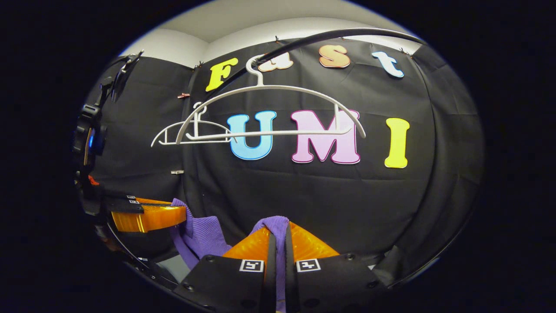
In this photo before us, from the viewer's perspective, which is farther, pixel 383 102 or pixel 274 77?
pixel 274 77

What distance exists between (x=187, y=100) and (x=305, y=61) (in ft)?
3.116

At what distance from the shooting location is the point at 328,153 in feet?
2.118

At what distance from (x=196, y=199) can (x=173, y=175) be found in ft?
0.998

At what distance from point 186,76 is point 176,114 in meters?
0.436

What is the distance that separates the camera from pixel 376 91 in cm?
51.7

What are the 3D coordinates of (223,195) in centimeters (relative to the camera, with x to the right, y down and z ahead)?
(-40.3, 29.1, 90.9)

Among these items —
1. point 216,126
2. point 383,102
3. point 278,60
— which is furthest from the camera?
point 216,126

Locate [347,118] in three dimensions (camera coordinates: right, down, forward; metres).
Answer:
(0.330, -0.231, 0.589)

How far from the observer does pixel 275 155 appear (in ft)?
2.386

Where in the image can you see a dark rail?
[330, 34]

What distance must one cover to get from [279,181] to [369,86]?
77.9 cm

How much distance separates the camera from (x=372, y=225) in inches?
23.72

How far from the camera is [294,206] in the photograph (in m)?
0.728

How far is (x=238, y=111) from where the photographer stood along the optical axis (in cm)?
75.9

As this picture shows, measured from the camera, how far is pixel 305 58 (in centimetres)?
60.6

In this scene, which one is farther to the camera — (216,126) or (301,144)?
(216,126)

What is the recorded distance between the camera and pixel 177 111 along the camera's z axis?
34.22 inches
